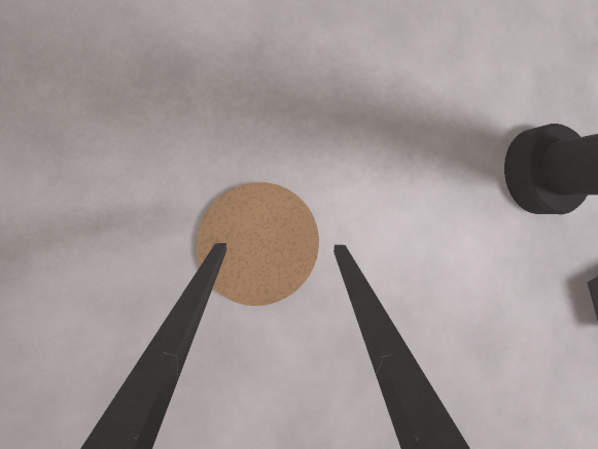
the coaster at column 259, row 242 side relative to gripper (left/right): left
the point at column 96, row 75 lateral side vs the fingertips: left
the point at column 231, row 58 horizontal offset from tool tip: left by 3.9 centimetres
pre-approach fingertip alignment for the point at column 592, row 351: right by 34.0 centimetres, then down by 18.6 centimetres
